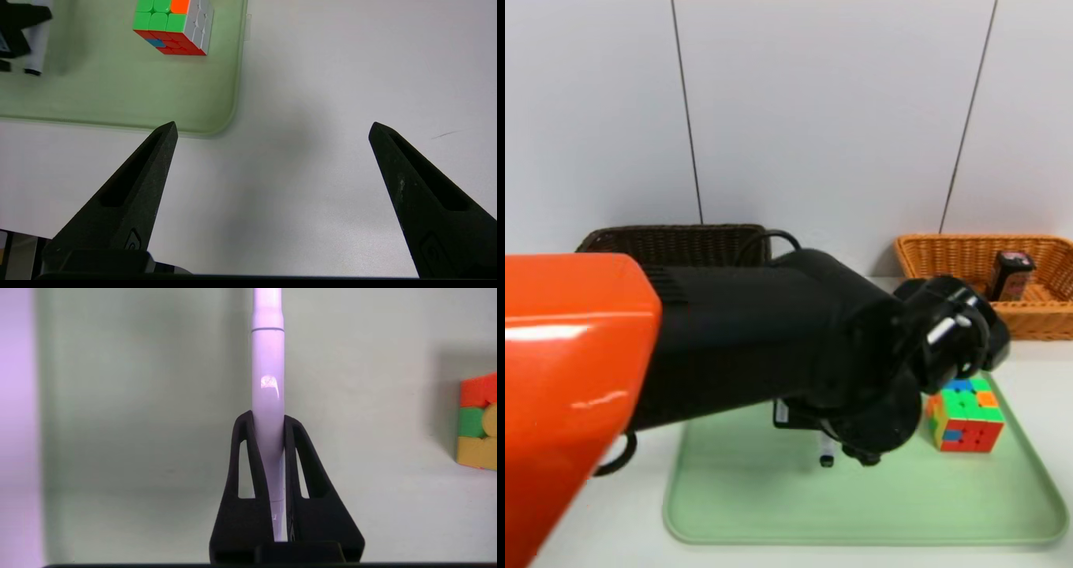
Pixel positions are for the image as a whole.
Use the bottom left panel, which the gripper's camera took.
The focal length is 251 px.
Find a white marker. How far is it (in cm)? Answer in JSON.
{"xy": [267, 365], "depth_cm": 13.5}
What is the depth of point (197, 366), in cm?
17.4
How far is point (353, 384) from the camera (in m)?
0.169
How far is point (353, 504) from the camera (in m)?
0.171
